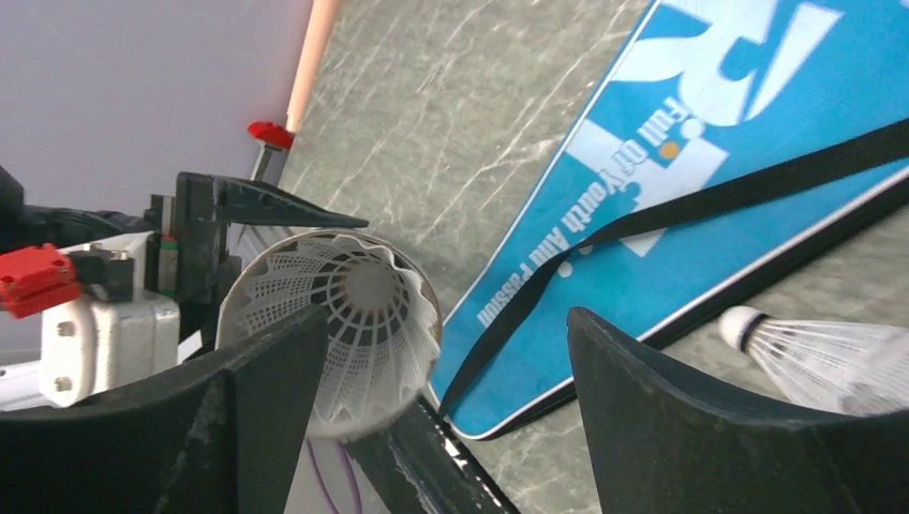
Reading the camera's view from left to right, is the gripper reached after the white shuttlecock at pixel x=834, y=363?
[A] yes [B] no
B
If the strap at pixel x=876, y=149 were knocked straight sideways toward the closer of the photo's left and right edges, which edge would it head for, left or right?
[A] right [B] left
A
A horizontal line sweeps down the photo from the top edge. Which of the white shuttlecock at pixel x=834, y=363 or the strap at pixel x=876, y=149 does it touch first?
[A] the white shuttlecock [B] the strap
B
